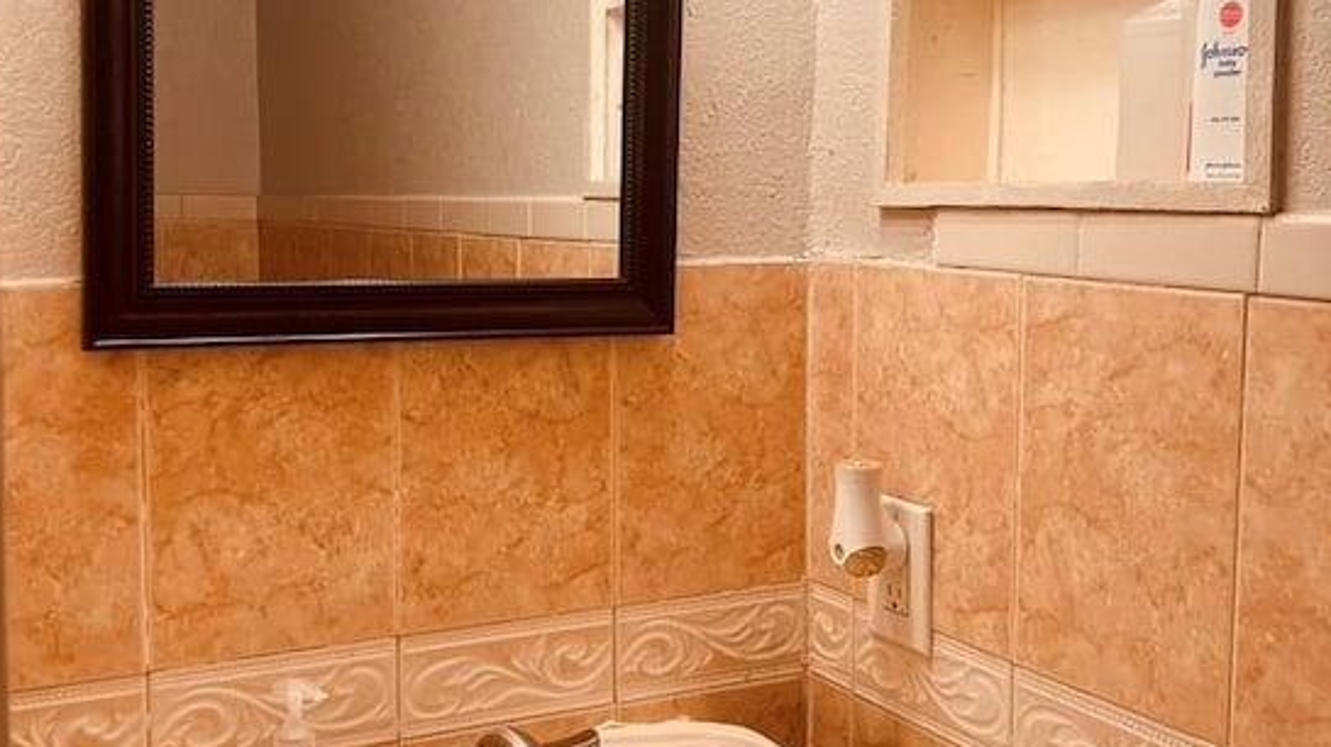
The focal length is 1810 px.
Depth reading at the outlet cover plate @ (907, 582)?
~1.42 metres
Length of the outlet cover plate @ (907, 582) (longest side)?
~0.11 metres
